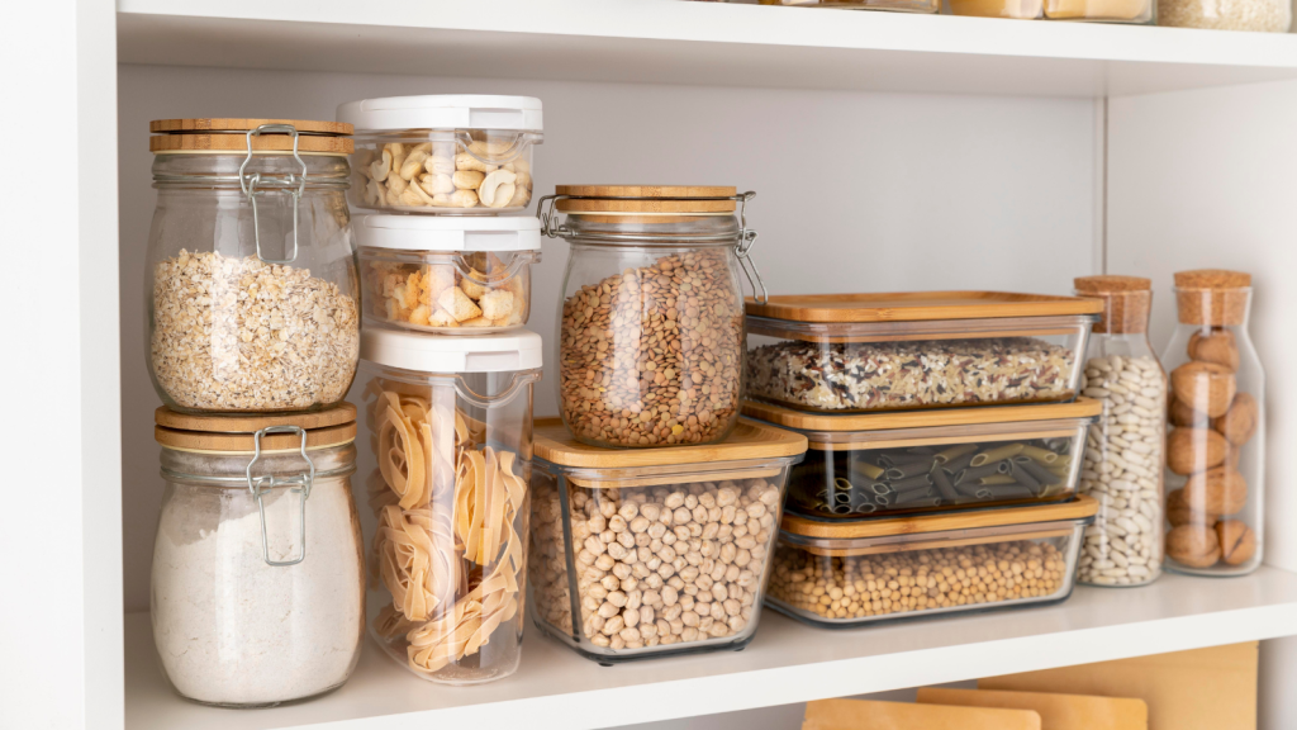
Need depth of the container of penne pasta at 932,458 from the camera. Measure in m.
1.07m
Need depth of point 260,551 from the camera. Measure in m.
0.91m
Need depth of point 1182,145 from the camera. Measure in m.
1.24m
